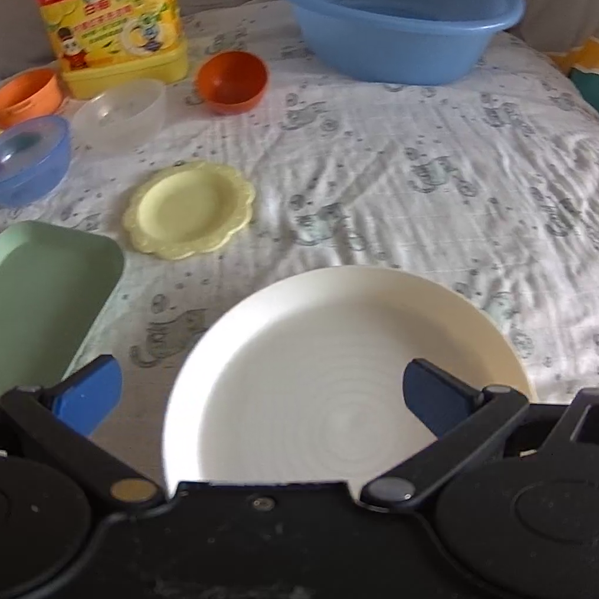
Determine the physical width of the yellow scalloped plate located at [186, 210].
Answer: 10.1 cm.
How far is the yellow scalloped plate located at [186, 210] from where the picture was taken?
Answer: 32.7 cm.
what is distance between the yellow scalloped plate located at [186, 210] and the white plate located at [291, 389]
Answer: 16.1 cm.
